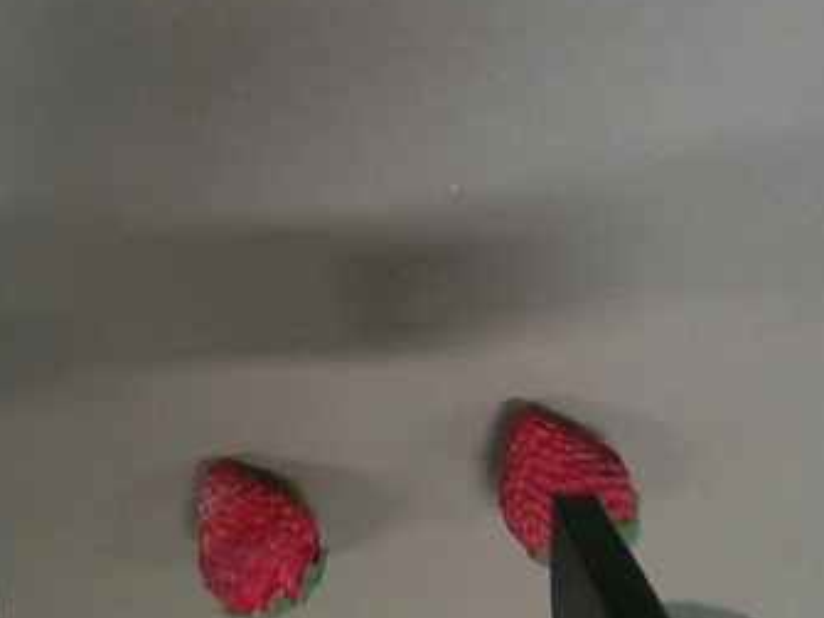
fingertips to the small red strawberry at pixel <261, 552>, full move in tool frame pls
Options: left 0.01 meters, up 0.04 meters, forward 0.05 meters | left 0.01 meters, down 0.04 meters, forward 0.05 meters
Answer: left 0.01 meters, down 0.04 meters, forward 0.05 meters
